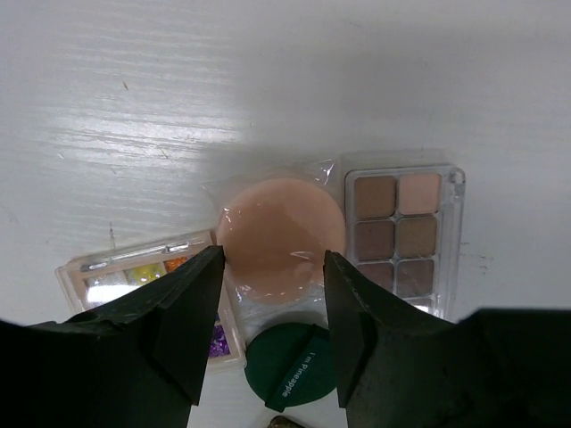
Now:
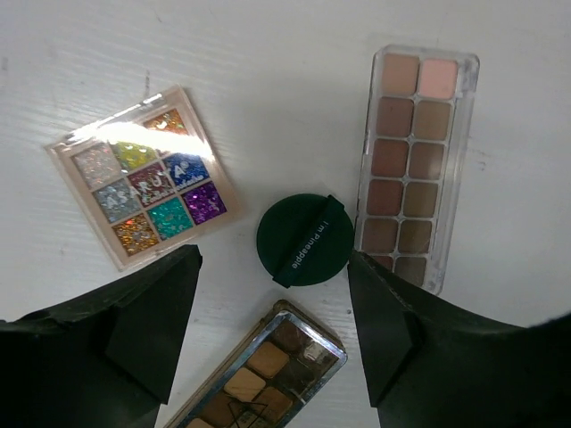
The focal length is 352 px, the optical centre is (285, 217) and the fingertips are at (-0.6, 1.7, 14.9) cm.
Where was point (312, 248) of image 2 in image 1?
[301, 377]
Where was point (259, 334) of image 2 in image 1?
out of view
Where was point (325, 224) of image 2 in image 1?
[312, 355]
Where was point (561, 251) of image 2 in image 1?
out of view
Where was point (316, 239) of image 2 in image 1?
[304, 369]
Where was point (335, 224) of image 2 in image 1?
[322, 353]
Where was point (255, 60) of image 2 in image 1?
[219, 199]
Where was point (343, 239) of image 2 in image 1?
[329, 365]
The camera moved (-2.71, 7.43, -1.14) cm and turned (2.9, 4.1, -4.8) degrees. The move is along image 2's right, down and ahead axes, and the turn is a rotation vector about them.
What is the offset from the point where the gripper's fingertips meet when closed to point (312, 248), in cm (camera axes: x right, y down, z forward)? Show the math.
Same point in image 1: (301, 377)
Lens distortion: small
With the camera's turn undone = (301, 377) rotated by (-2.9, -4.1, 4.8) degrees = (261, 399)
Disparity in y = 399 - 248 = 151 px
Pixels from centre = 399 - 217 = 182 px
Depth = (focal length * move down - pixels from centre * move ahead) / disparity = (352 * 7.43 - 182 * (-1.14)) / 151 = (2615.36 - (-207.48)) / 151 = 2822.84 / 151 = 18.7 cm
Right of the camera = (x - centre x) * depth / focal length = (312 - 285) * 18.7 / 352 = 1.4 cm
Down from the camera = (y - centre y) * depth / focal length = (248 - 217) * 18.7 / 352 = 1.6 cm
Offset = (right, down, depth) - fingertips = (1.4, 1.6, 18.7) - (-0.6, 1.7, 14.9) = (2.0, -0.1, 3.8) cm
Would the fingertips close on that exact spot? no
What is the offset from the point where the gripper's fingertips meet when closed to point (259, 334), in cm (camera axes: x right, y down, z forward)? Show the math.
Same point in image 1: out of view, so can't triangulate
Depth by eye ~ 19.5 cm
Right of the camera = (x - centre x) * depth / focal length = (259 - 285) * 19.5 / 352 = -1.4 cm
Down from the camera = (y - centre y) * depth / focal length = (334 - 217) * 19.5 / 352 = 6.5 cm
Offset = (right, down, depth) - fingertips = (-1.4, 6.5, 19.5) - (-0.6, 1.7, 14.9) = (-0.8, 4.8, 4.6) cm
Would the fingertips close on that exact spot? no
